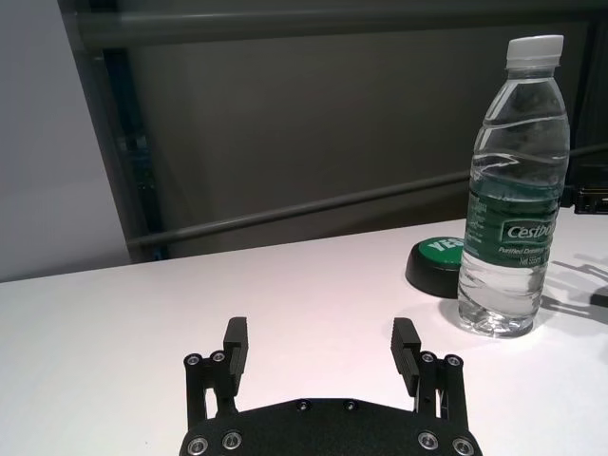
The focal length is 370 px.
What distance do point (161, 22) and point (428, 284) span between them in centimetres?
54.7

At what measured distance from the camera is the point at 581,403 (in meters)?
0.24

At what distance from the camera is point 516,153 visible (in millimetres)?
256

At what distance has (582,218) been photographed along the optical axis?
0.52 metres

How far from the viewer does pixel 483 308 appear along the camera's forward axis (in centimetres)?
30.5

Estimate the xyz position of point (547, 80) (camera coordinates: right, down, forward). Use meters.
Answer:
(0.166, -0.099, 0.248)

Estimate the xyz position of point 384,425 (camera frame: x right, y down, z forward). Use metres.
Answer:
(0.022, 0.052, 0.097)

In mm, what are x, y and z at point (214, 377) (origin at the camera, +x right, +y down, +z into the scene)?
(-32, 56, 139)

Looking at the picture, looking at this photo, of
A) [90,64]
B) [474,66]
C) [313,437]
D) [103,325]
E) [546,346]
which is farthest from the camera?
[474,66]

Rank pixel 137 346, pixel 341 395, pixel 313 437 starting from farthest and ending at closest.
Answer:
pixel 137 346, pixel 341 395, pixel 313 437

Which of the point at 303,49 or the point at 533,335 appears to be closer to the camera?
the point at 533,335

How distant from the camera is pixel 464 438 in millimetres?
94

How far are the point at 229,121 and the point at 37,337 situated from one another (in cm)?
56.3

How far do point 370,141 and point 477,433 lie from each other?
31.70 inches

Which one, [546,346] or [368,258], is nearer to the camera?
[546,346]

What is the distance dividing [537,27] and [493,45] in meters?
0.13

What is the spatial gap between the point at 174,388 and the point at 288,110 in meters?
0.69

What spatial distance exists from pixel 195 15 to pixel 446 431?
66.0 centimetres

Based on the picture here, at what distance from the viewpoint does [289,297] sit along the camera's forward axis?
39.6cm

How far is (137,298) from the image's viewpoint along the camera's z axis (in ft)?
1.38

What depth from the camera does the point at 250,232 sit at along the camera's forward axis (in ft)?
2.94

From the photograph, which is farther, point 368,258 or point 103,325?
point 368,258

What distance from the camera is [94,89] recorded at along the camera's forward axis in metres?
0.52
